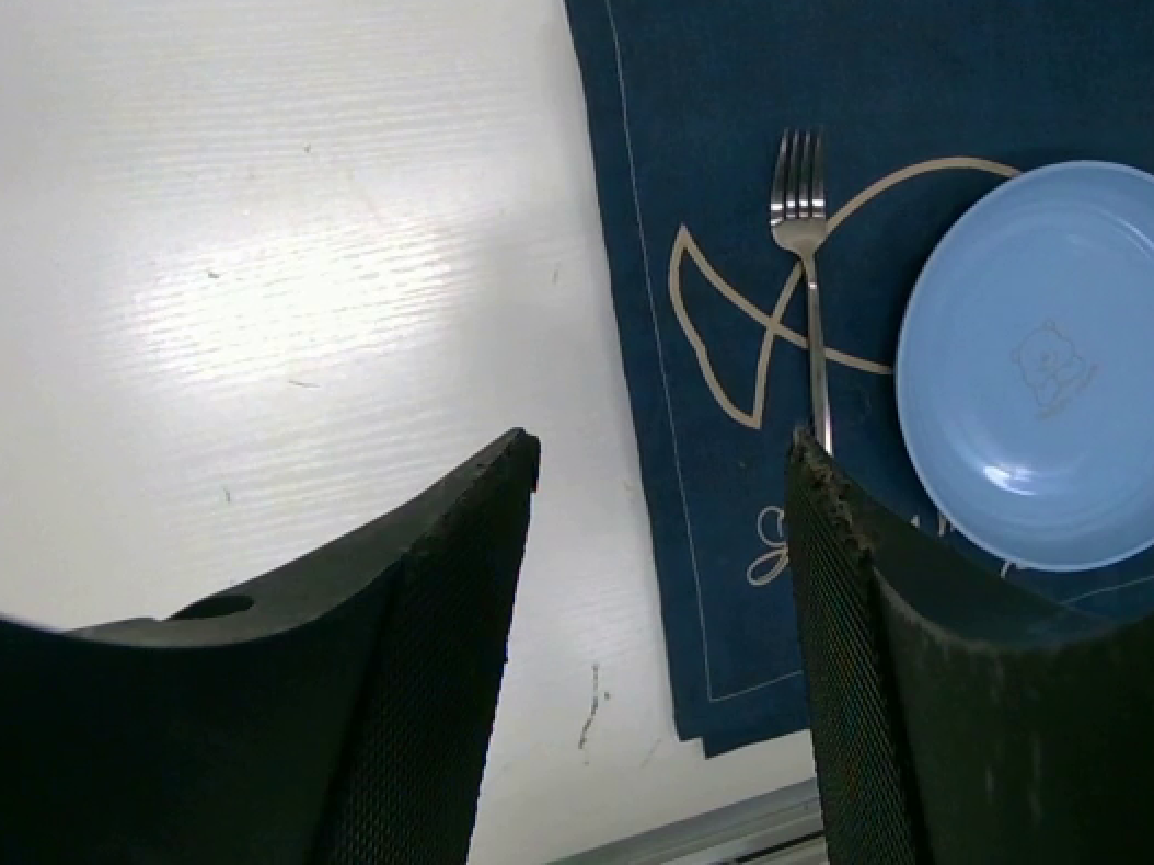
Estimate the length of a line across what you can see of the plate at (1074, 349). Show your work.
True span ~ 20.0 cm
Edge pixels: (1074, 163), (1074, 570)
Apparent span = 570 - 163 = 407 px
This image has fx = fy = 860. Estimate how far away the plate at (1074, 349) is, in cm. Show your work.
Depth = focal length * true span / apparent span = 860 * 20.0 / 407 = 42.3 cm
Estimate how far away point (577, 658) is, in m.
0.397
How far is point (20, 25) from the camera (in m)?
0.326
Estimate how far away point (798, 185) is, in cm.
39.6
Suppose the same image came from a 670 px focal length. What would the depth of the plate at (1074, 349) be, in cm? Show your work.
Depth = focal length * true span / apparent span = 670 * 20.0 / 407 = 32.9 cm
